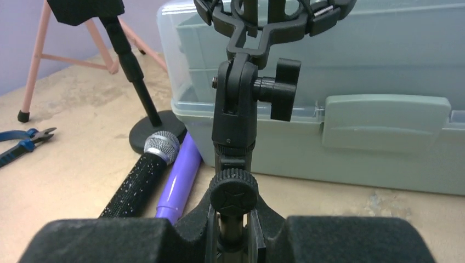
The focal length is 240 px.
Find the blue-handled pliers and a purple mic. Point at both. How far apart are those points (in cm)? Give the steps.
Blue-handled pliers: at (33, 137), depth ≈ 46.1 cm
Purple mic: at (173, 199), depth ≈ 27.8 cm
Difference in the image plane ≈ 33.3 cm
Depth difference = 46.1 - 27.8 = 18.3 cm
Straight-line distance = √(difference in the image plane² + depth difference²) = √(33.3² + 18.3²) = 38.0 cm
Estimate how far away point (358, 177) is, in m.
0.269
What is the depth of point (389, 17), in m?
0.170
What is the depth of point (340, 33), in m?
0.184
